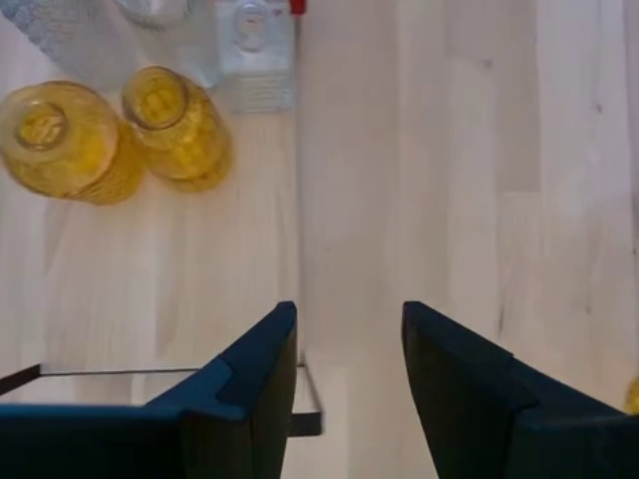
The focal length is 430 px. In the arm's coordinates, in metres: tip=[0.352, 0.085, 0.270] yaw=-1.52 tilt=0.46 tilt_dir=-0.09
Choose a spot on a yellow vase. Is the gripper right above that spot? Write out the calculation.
Yellow vase: pixel (69, 159)
Spot straight below the gripper: (300, 299)
Error right in the image ≈ -0.137 m
Error up in the image ≈ 0.082 m
Image right, in the arm's axes = (cos(yaw), sin(yaw)) = (cos(-1.52), sin(-1.52)) = (0.051, -0.999)
Image up, in the arm's axes = (-sin(yaw), cos(yaw)) = (0.999, 0.051)
Move = error right × image right + error up × image up = -0.137 × (0.051, -0.999) + 0.082 × (0.999, 0.051) = (0.075, 0.141) m
Goal = tip + move = (0.352, 0.085) + (0.075, 0.141) = (0.427, 0.226) m
Distance to move = √(0.075² + 0.141²) = 0.160 m
Lined up (within 0.02 m)? 0.160 ≥ 0.02, so no
